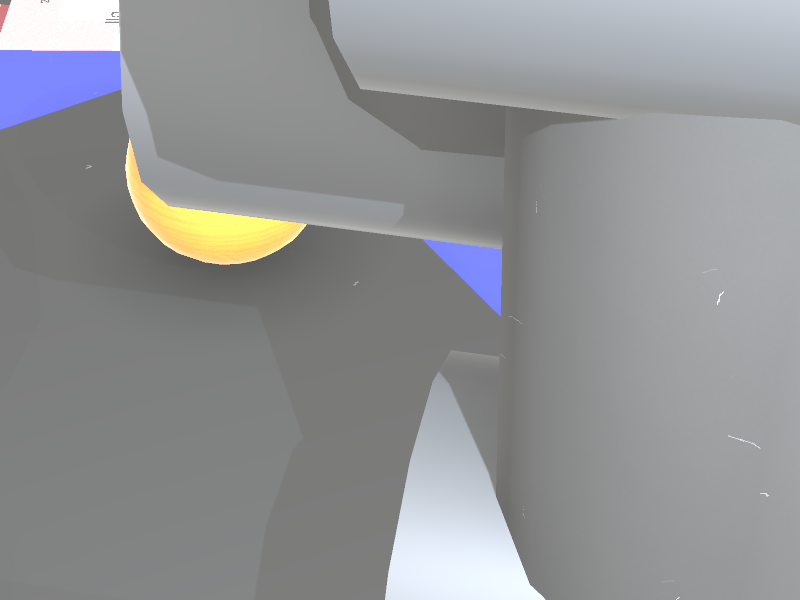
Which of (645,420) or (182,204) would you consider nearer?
(645,420)

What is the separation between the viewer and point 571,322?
0.313 metres

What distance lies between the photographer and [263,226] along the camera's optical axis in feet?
2.375

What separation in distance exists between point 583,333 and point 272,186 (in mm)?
122

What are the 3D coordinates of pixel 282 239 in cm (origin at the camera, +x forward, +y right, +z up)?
(73.7, -4.7, 2.4)

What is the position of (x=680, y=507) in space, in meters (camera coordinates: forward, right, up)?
(0.328, 0.050, -0.037)

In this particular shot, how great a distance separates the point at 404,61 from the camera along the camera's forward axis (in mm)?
264

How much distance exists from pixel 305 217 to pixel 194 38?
59 millimetres

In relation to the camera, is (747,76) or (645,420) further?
(645,420)

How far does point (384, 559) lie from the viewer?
2.098ft

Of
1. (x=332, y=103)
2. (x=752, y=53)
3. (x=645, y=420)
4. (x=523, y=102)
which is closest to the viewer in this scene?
(x=752, y=53)

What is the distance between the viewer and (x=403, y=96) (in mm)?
368

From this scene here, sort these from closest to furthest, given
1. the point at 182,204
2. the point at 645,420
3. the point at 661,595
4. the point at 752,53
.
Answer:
the point at 752,53
the point at 645,420
the point at 661,595
the point at 182,204

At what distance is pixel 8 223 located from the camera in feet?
2.570

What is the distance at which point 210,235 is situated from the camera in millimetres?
722

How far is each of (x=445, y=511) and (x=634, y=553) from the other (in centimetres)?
5.2

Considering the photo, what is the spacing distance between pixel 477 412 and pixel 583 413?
73 millimetres

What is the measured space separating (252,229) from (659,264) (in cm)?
44.5

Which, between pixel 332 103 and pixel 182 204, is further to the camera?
pixel 182 204

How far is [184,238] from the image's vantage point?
728mm

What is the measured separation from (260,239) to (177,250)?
3.7 cm

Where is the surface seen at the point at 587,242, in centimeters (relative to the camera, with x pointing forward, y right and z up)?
(29.8, 3.0, 0.9)

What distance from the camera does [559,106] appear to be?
27.4cm
